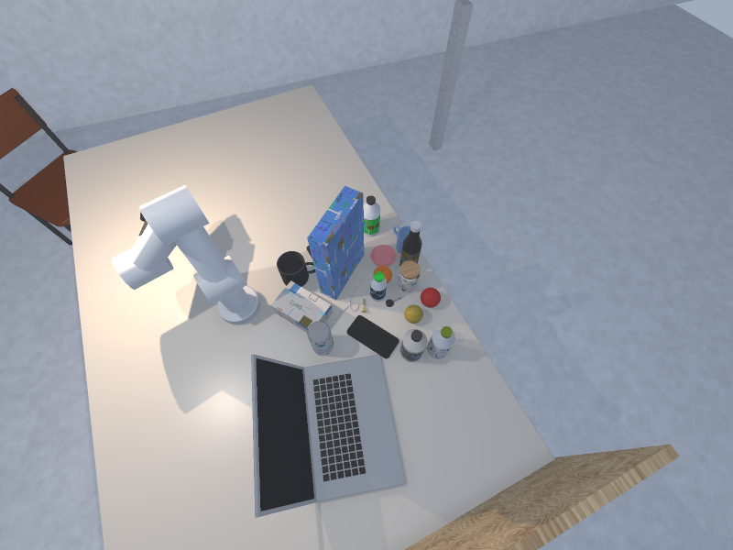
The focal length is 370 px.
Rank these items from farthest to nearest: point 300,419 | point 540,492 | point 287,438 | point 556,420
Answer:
point 556,420 > point 300,419 > point 287,438 > point 540,492

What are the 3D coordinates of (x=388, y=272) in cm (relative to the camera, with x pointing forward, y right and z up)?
(119.8, 7.0, 0.7)

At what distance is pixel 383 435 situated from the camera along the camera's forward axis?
99.9 cm

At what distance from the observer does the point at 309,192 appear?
1434mm

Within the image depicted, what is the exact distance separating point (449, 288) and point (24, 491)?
2369 mm

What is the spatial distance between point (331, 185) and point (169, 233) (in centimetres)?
75.4

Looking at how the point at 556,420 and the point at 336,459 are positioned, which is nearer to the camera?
the point at 336,459

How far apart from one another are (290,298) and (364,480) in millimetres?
549

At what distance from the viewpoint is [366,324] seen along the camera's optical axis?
1161 millimetres

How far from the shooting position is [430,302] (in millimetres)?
1152

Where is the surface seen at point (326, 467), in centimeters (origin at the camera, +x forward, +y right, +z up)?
(96.2, -10.4, -50.3)

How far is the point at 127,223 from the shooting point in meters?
1.364

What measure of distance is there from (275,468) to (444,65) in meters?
2.378

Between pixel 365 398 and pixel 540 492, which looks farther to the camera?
pixel 365 398

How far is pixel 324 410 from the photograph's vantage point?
1031 mm

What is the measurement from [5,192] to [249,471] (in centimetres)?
212.7

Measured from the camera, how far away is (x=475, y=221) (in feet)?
8.164

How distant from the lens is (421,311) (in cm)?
114.2

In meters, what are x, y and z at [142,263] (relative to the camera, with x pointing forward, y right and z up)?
(0.930, -0.568, 0.029)

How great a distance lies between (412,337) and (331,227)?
0.368m

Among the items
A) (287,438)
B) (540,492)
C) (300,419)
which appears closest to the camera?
(540,492)

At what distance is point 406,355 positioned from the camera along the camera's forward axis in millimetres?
1072

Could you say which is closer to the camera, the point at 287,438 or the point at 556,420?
the point at 287,438
